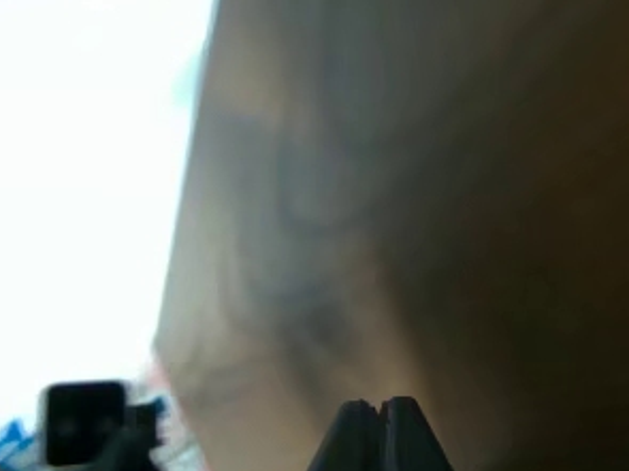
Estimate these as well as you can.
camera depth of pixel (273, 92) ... 12.4 inches
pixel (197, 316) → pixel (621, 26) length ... 21.6 inches
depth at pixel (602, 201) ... 6.4 inches
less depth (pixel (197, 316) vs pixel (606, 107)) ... pixel (606, 107)
